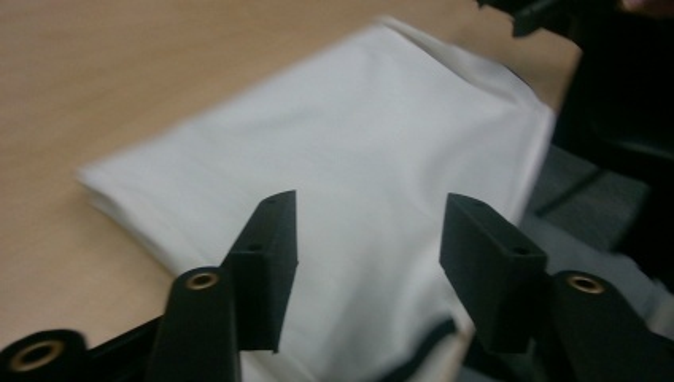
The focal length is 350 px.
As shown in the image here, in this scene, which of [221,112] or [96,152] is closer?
[96,152]

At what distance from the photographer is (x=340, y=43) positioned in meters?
0.340

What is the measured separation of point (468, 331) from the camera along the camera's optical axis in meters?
0.165

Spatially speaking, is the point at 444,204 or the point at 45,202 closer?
the point at 45,202

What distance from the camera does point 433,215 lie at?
0.215 metres

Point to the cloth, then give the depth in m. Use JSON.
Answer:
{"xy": [358, 136], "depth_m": 0.251}

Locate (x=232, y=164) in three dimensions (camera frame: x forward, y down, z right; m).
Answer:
(0.209, -0.016, -0.063)

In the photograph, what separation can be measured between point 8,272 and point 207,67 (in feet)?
0.621

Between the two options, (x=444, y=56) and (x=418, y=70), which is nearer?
(x=418, y=70)

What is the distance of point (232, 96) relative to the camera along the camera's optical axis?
25.5 cm

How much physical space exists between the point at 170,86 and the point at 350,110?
133 mm

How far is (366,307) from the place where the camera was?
165mm

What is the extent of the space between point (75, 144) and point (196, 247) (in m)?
0.103

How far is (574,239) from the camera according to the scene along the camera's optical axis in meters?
0.381

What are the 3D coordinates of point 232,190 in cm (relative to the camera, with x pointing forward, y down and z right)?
(19.6, -0.1, -5.9)

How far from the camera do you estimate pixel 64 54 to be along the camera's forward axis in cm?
25.0

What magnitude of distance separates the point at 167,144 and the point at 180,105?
0.144 ft

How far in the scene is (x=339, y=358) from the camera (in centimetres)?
14.7
